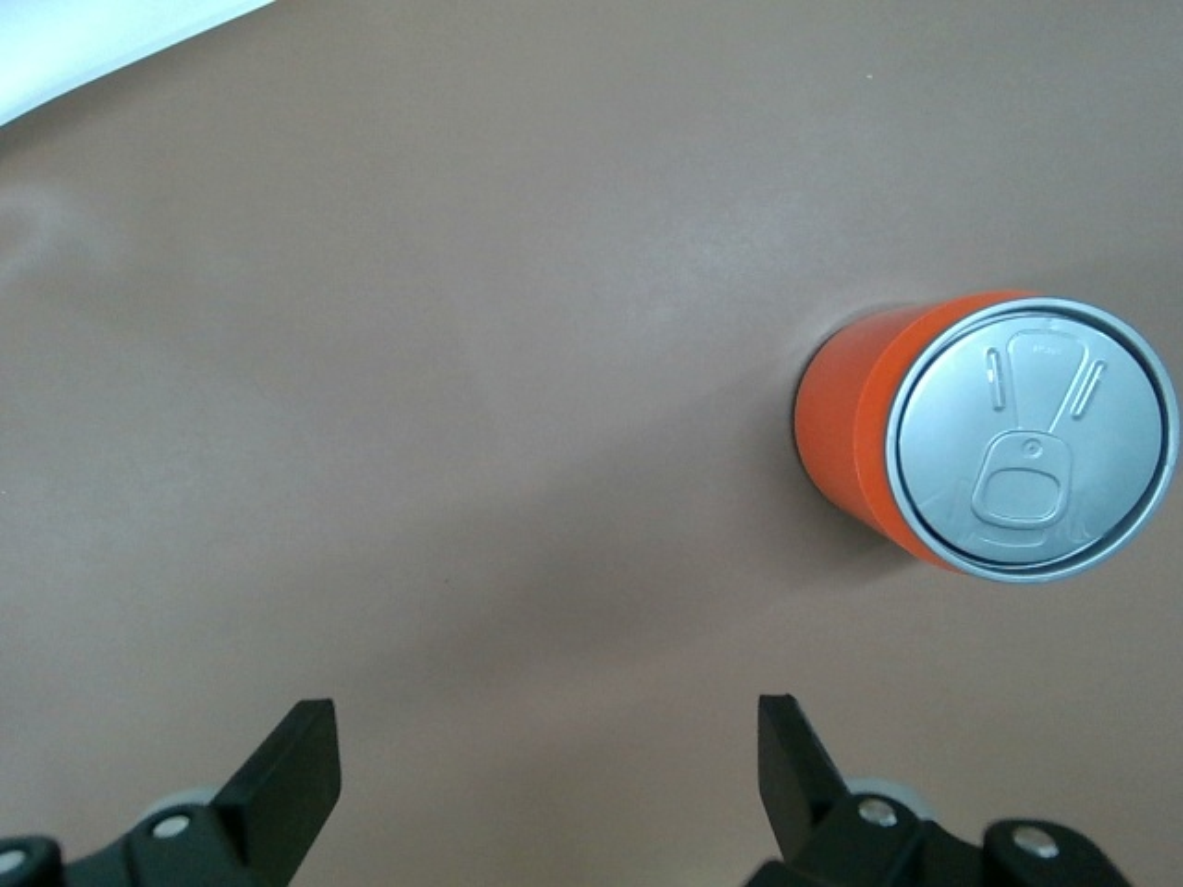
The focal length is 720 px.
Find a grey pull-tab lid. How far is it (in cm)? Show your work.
Position in the image: (1032, 429)
Edges: (928, 543), (1137, 334)
Span in the image = sqrt((1137 - 928)^2 + (543 - 334)^2) = 296 px
Actual span: about 16.3 cm
Distance = focal length * actual span / span in the image = 720 * 16.3 / 296 = 39.6 cm
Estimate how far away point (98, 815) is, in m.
0.693
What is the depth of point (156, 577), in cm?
65.7
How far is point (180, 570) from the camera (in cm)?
65.5
